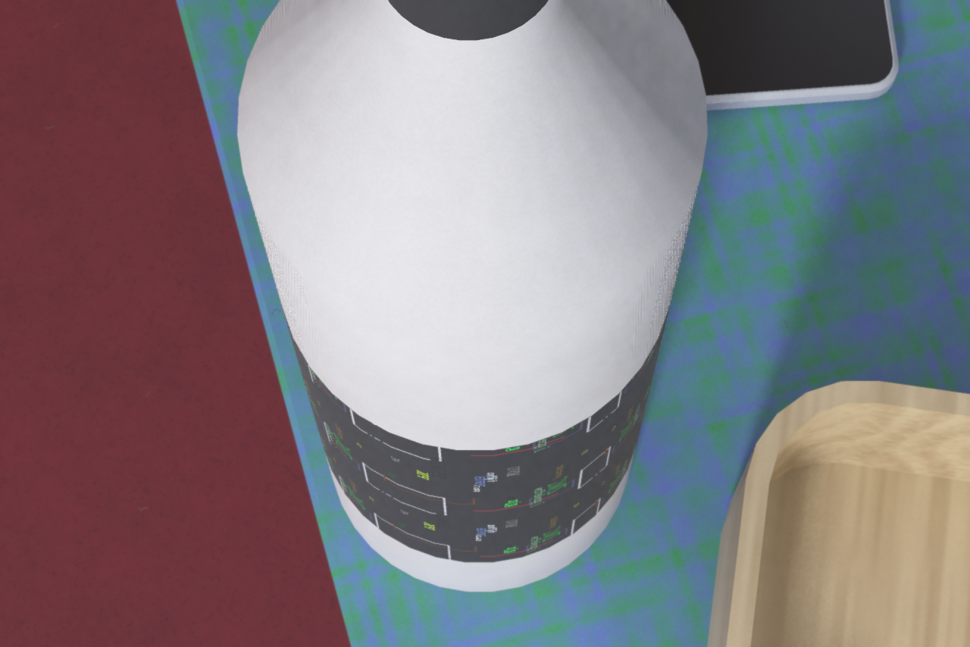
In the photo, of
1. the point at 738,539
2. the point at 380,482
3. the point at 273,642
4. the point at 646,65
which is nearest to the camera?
the point at 646,65

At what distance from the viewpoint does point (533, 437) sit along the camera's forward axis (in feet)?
1.492

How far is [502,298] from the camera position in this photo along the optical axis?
378mm

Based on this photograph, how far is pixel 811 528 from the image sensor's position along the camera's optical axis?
1.993ft

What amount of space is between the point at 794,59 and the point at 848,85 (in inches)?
0.71

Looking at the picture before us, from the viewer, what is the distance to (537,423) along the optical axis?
0.445 meters

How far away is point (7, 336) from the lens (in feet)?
5.117

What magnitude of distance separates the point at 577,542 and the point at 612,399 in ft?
0.434

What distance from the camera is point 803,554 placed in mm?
605

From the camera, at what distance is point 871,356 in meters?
0.627

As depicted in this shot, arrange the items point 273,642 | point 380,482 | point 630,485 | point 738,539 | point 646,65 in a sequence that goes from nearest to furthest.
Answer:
point 646,65 → point 380,482 → point 738,539 → point 630,485 → point 273,642

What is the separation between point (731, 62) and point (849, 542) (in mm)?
151

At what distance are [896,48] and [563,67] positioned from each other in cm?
32.3

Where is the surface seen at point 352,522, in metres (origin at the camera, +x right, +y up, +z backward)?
(-0.038, -0.057, -0.611)

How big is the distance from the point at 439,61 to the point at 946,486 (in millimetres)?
316

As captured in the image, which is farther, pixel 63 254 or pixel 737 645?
pixel 63 254

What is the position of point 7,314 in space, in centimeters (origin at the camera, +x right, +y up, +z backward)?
(-35.1, 0.6, -156.5)

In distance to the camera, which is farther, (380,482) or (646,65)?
(380,482)

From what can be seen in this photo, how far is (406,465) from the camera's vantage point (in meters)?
0.482

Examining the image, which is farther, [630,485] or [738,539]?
[630,485]

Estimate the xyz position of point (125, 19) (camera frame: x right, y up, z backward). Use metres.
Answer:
(-0.277, 0.234, -1.640)

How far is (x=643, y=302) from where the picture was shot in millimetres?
411
